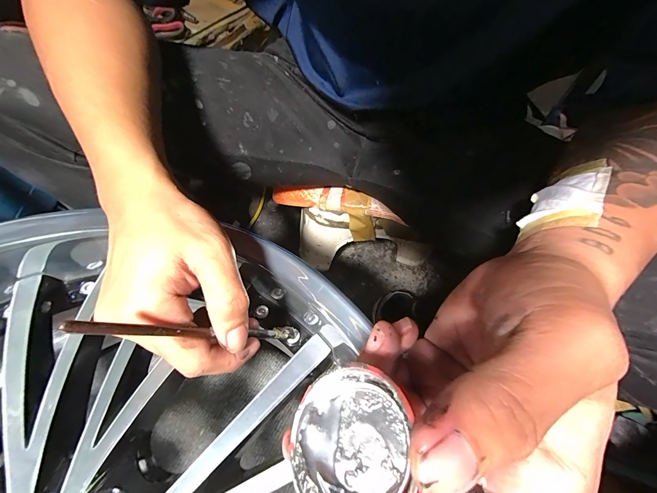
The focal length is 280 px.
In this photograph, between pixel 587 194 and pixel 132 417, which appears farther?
pixel 132 417

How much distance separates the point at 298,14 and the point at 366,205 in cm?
28.6

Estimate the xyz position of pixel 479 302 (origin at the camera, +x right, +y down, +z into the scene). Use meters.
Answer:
(0.076, 0.028, 0.143)

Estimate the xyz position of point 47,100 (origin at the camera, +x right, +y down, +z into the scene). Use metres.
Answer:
(-0.251, -0.130, 0.252)

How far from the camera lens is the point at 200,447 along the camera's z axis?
1.188 feet

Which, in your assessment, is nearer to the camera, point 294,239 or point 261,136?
point 261,136

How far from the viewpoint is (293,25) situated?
36.5 cm

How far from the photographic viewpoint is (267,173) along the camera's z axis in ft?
1.356

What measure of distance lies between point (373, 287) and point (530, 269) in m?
0.591

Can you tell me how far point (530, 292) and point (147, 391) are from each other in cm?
23.9

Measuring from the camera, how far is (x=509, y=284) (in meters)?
0.109

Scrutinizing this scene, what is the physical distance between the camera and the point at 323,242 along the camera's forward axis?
2.019 ft

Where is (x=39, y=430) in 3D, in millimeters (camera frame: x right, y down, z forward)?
(-189, 120, 185)

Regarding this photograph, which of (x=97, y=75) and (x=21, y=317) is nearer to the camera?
(x=97, y=75)

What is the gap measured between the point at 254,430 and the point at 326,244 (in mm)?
446

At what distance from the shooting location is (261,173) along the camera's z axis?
16.12 inches

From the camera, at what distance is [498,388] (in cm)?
7.5

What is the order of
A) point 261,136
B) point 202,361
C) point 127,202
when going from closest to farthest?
point 202,361
point 127,202
point 261,136

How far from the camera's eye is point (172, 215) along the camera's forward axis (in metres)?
0.176

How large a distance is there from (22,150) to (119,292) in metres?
0.237

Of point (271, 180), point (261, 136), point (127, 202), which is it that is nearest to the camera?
point (127, 202)

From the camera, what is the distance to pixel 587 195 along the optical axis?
0.549 ft
